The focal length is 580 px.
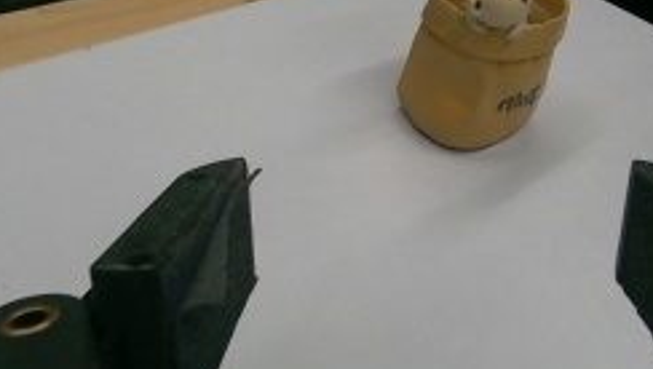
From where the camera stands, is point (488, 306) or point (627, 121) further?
point (627, 121)

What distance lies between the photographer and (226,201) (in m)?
0.088

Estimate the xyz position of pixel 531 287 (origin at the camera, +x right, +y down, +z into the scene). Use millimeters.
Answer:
(94, 47, 261)

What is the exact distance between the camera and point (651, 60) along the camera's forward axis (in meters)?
0.418

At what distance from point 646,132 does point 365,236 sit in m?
0.208

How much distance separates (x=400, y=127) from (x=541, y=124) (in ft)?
0.301

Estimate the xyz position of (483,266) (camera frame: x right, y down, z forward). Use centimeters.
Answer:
(7.4, 3.8, 26.7)

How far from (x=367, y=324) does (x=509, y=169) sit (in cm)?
13.2

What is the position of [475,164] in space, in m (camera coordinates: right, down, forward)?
(0.083, -0.011, 0.318)

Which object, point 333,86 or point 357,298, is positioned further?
point 333,86

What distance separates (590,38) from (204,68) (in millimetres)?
291

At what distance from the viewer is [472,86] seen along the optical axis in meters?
0.293

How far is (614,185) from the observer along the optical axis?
0.314 m

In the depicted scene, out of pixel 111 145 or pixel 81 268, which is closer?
pixel 81 268

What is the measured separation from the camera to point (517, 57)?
0.283 m

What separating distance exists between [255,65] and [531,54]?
0.171 metres

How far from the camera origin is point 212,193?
0.286 feet

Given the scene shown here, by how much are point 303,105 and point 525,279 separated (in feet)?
0.529

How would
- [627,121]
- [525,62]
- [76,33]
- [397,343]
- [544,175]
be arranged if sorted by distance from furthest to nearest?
[76,33] > [627,121] > [544,175] > [525,62] > [397,343]

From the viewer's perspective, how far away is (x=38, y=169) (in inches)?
11.55

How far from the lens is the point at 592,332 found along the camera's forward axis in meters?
0.245

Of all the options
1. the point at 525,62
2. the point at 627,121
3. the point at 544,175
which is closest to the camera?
the point at 525,62

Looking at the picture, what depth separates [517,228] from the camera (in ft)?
0.939
